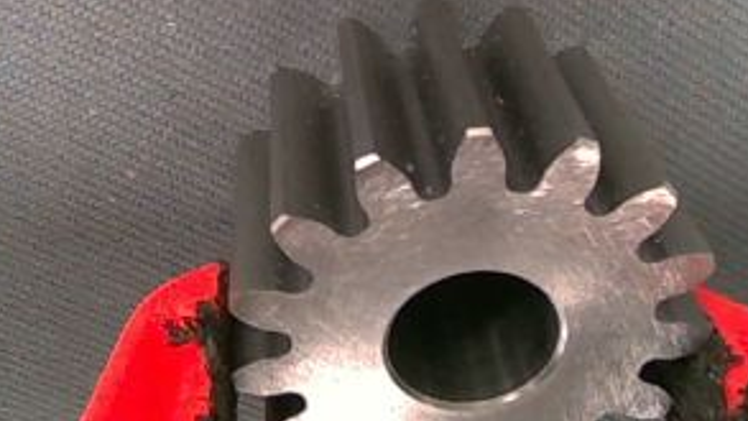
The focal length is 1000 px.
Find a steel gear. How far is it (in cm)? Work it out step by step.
Location: (468, 261)
Opposite edges: (238, 237), (707, 276)
Span in the image = sqrt((707 - 238)^2 + (276 - 237)^2) = 471 px
Actual span ≈ 3.8 cm
Depth = focal length * actual span / span in the image = 1000 * 3.8 / 471 = 8.1 cm
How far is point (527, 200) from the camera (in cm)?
7.4
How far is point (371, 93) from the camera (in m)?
0.081
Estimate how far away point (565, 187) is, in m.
0.074
